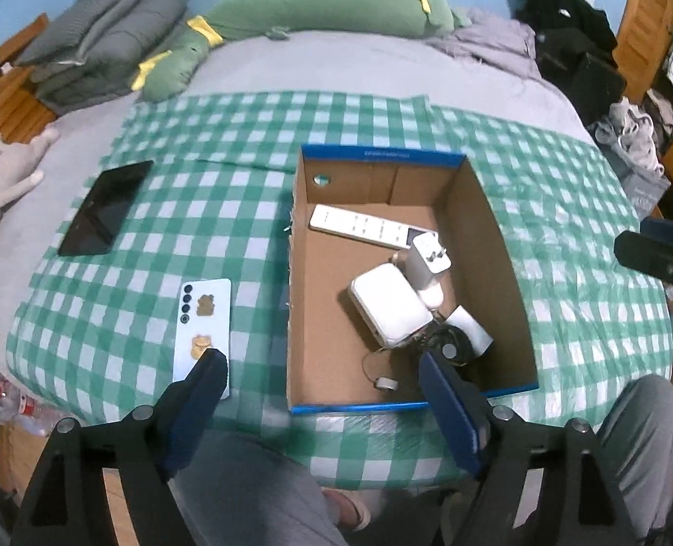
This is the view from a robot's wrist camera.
The depth of the spot at pixel column 244, row 334 is 35 cm.
The z-distance from the camera to the spot at pixel column 139, row 312 is 35 cm.
The scene depth at the spot at pixel column 70, row 308 is 34 cm.
In terms of distance to the camera, between the spot at pixel column 292, row 423 and the spot at pixel column 170, row 268 the larger belongs to the spot at pixel column 170, row 268.
Taking depth into account, the spot at pixel column 170, row 268 and the spot at pixel column 292, row 423 are 27 cm apart.
The spot at pixel column 426, row 288 has a depth from the camera of 35 cm.
The distance from the camera to the spot at pixel column 152, row 84 is 55 cm.
